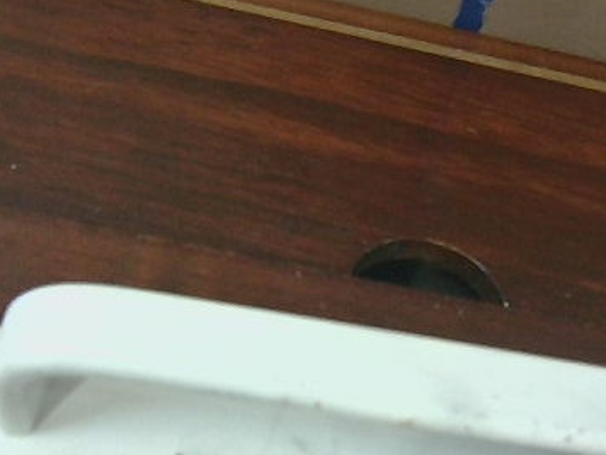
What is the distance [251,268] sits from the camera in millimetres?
185

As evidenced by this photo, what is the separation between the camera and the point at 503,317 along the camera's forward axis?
184 mm

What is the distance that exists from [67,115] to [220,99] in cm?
4.1

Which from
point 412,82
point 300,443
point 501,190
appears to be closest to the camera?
point 300,443

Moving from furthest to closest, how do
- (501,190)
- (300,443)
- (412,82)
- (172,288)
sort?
(412,82)
(501,190)
(172,288)
(300,443)

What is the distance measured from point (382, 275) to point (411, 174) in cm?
3.6

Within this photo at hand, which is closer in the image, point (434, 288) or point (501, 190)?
point (434, 288)

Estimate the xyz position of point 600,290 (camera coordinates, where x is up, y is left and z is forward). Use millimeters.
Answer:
(-16, -76, 199)

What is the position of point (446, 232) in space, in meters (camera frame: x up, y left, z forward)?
(-0.001, -0.037, 0.205)

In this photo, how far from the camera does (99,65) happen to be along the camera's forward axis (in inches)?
8.92

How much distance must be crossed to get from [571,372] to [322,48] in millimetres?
142

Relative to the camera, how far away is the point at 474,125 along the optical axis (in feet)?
0.77

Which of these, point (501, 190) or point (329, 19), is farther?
point (329, 19)

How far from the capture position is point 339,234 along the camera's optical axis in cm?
19.9

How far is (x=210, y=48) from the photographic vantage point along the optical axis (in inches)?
9.38

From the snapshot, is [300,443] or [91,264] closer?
[300,443]

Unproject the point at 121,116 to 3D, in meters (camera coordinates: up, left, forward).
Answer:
(0.029, 0.048, 0.215)

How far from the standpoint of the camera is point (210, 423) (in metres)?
0.15

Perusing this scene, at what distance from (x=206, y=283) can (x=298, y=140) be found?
0.06 metres

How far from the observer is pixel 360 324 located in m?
0.18

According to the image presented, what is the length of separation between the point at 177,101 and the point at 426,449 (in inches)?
4.68

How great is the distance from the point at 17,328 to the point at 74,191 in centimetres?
6.5

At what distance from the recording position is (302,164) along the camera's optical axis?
0.21m
